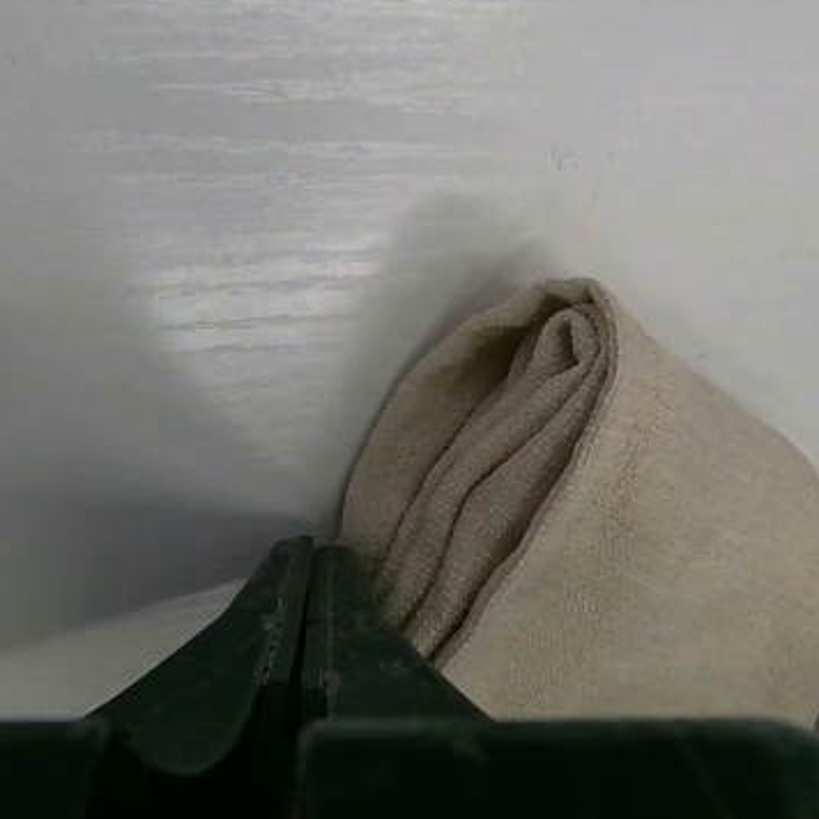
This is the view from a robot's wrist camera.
Please say distance from gripper finger tip until the soft beige woven napkin at <580, 527>. Roughly is fine. -> 4 cm
